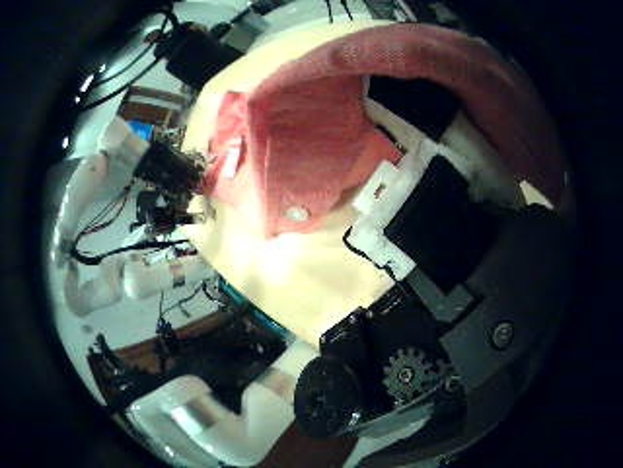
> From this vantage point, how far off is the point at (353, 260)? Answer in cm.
about 20.3 centimetres
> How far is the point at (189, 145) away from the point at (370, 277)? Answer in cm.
about 81.4 centimetres
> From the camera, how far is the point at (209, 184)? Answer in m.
about 0.343 metres
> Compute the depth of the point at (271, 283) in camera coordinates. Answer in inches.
about 11.2 inches
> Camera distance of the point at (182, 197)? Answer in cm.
about 28.5 centimetres
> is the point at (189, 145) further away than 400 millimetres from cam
yes
